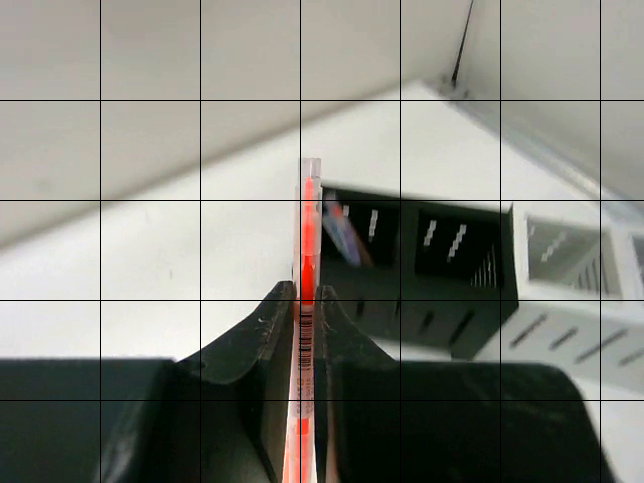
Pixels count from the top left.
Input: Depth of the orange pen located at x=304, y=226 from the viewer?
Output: 14.0 centimeters
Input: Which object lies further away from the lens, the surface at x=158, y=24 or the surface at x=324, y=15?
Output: The surface at x=324, y=15
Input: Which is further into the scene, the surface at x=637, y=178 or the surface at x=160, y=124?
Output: The surface at x=637, y=178
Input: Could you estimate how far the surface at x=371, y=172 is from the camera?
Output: 57.2 centimeters
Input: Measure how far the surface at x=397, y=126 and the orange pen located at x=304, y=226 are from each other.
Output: 54.3 centimeters
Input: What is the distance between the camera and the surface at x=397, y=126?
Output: 63.1 centimeters
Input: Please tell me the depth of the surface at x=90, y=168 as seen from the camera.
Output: 50.1 centimeters
